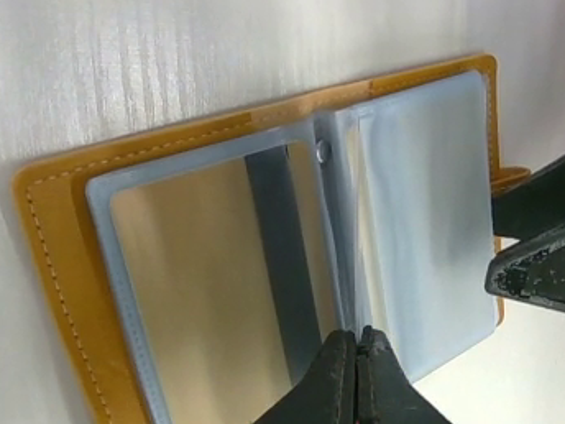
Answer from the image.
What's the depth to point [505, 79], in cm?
22.9 cm
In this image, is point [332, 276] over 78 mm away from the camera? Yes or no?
Yes
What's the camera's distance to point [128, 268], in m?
0.150 m
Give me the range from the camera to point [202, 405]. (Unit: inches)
6.5 in
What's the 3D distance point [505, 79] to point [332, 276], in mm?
105 mm
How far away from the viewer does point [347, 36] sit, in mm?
185 mm
